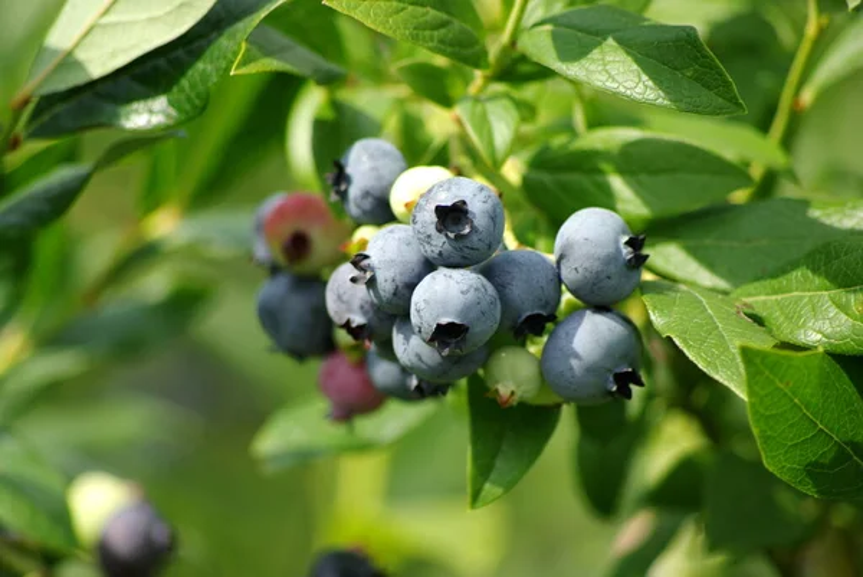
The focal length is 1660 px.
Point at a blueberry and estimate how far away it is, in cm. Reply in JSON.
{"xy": [593, 357], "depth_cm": 23.6}
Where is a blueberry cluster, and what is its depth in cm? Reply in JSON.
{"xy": [445, 291], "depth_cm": 23.0}
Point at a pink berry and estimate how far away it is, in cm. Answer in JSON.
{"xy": [304, 233], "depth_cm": 27.0}
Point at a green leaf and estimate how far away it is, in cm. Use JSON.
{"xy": [630, 174], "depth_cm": 26.4}
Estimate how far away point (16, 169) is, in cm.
31.8
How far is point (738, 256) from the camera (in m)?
0.259
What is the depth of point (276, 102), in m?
0.353
